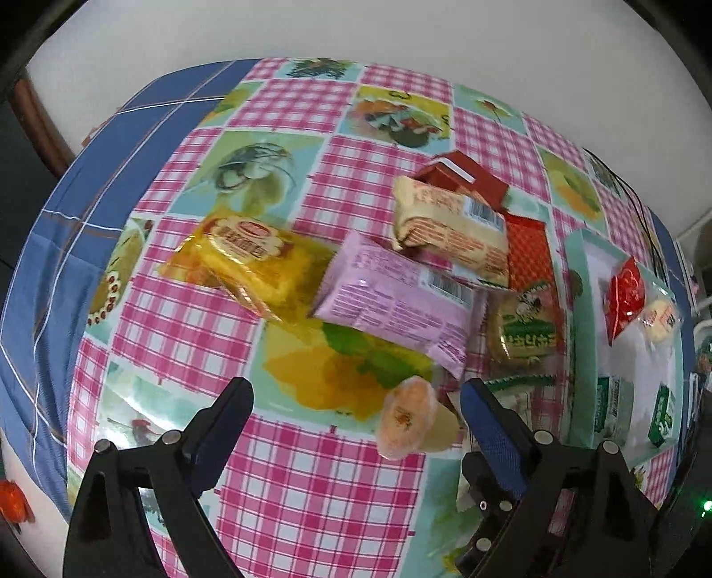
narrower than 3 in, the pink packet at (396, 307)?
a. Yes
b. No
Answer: a.
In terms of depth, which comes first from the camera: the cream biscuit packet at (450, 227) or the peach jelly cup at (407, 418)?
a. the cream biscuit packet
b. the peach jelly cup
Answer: b.
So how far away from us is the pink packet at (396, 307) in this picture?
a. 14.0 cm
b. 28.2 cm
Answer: a.
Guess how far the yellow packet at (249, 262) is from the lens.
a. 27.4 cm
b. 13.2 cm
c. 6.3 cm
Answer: b.
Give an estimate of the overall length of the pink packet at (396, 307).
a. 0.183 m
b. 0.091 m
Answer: b.
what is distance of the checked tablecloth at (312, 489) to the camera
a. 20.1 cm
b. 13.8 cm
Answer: b.
